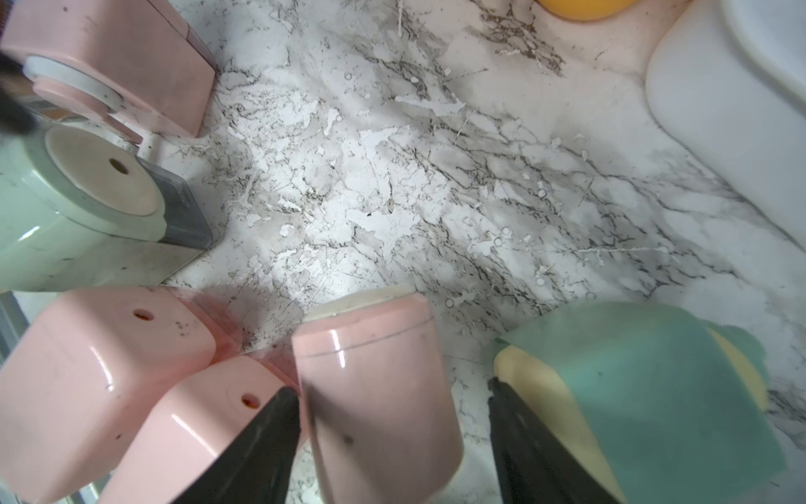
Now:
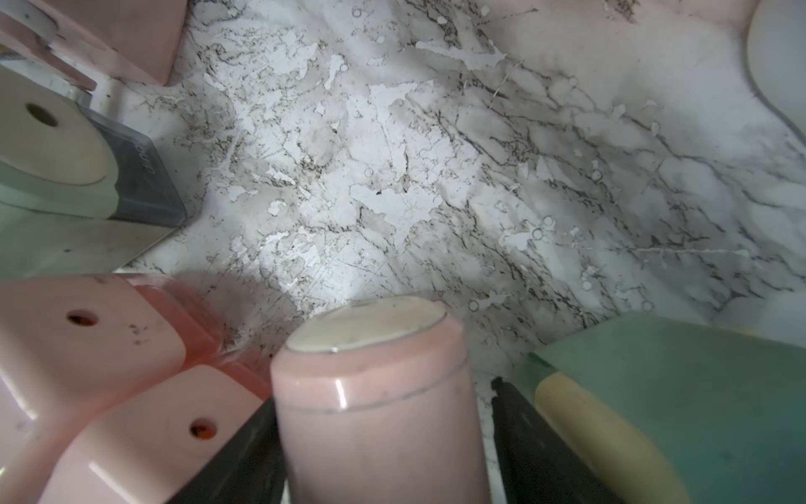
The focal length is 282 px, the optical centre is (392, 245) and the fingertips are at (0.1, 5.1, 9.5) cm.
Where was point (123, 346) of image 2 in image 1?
[172, 336]
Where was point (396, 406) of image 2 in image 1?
[381, 343]
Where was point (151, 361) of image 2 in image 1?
[192, 350]
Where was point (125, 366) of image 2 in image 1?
[175, 350]
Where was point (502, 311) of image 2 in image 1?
[473, 306]
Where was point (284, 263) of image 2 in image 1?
[293, 275]
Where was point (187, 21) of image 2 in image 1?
[214, 87]
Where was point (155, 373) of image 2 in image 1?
[196, 359]
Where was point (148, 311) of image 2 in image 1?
[187, 313]
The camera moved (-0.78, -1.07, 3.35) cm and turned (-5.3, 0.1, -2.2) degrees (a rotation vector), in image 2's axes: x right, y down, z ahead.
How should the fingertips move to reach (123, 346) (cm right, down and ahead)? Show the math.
Match in image 1: (172, 336)
Lens distortion: small
With the camera's turn undone = (172, 336) rotated by (5.3, -0.1, 2.2) degrees = (174, 300)
Disparity in x = 174 − 123 = 51 px
Pixels from centre = 174 − 392 = -218 px
Depth = (focal length × move right − pixels from centre × move ahead) / disparity = (282 × (-0.78) − (-218) × 3.35) / 51 = (-219.96 − (-730.3)) / 51 = 510.34 / 51 = 10.0 cm
Right of the camera ≈ -9.6 cm
Down from the camera ≈ 3.4 cm
Offset = (right, down, depth) − fingertips = (-9.6, 3.4, 10.0) − (0.1, 5.1, 9.5) = (-9.7, -1.7, 0.5) cm
Between the fingers? no
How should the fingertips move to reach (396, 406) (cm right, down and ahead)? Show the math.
Match in image 1: (381, 343)
Lens distortion: small
With the camera's turn undone = (381, 343) rotated by (5.3, -0.1, 2.2) degrees = (378, 314)
Disparity in y = 314 − 406 = -92 px
Pixels from centre = 314 − 245 = 69 px
Depth = (focal length × move down − pixels from centre × move ahead) / disparity = (282 × (-1.07) − 69 × 3.35) / (-92) = (-301.74 − 231.15) / (-92) = -532.89 / (-92) = 5.8 cm
Right of the camera ≈ 0.1 cm
Down from the camera ≈ 3.1 cm
Offset = (right, down, depth) − fingertips = (0.1, 3.1, 5.8) − (0.1, 5.1, 9.5) = (0.0, -2.0, -3.7) cm
Between the fingers? no
